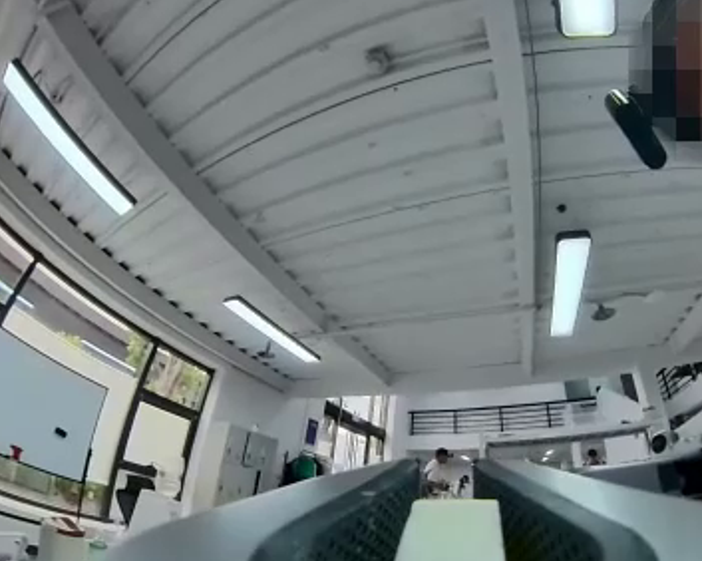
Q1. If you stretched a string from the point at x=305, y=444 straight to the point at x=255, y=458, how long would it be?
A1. 1.66 m

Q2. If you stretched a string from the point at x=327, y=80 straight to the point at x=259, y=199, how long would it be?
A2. 0.95 m

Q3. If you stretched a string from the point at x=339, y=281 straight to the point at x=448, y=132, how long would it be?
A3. 1.57 m

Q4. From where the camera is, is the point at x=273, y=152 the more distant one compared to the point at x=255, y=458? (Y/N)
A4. N

